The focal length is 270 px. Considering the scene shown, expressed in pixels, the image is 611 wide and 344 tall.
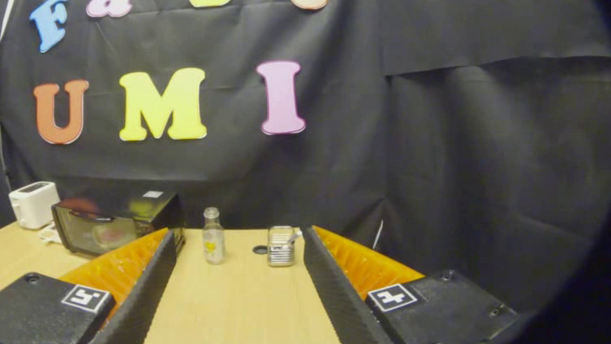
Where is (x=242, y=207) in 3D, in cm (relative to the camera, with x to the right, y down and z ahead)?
(-22.7, 15.1, 92.8)

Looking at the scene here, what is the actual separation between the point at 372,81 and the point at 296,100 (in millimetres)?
323

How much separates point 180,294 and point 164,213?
0.799 ft

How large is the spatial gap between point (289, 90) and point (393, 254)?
81.2 centimetres

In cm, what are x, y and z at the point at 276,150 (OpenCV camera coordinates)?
(-10.2, -8.6, 90.5)

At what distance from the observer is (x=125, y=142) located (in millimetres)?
783

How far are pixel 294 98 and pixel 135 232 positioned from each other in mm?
698

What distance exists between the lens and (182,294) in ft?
1.650

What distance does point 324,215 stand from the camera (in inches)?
39.39

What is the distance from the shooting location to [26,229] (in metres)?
0.514

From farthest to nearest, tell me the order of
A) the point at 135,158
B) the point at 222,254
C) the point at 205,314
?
the point at 135,158, the point at 222,254, the point at 205,314

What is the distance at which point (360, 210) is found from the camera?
1030 millimetres

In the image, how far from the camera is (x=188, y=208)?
88.8cm

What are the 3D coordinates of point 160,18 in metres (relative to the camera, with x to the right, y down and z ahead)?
(-0.519, -0.661, 0.697)

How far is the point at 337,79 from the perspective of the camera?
906mm

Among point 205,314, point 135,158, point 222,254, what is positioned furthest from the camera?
point 135,158

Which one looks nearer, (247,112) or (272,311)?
(272,311)

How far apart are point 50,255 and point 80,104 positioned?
66.2cm

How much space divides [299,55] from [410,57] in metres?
0.409

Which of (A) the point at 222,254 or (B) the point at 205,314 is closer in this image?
(B) the point at 205,314

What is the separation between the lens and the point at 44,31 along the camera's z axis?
0.501 metres

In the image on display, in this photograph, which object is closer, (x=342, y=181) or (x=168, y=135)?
(x=168, y=135)

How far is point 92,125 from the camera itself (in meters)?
0.705
